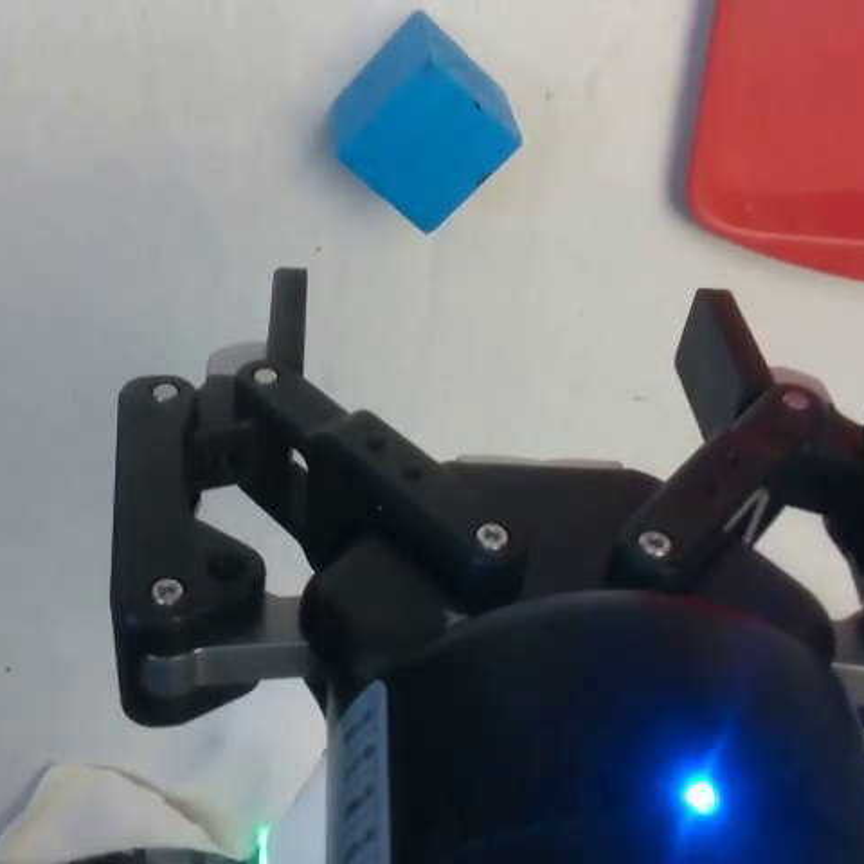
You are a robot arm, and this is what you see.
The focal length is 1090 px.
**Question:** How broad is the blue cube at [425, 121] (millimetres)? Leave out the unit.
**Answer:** 66

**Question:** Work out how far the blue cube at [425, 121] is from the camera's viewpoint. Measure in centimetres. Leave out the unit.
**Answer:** 39.8

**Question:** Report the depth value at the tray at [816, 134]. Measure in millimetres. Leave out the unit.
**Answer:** 447

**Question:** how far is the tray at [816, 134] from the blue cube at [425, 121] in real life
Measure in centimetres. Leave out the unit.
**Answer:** 16.9

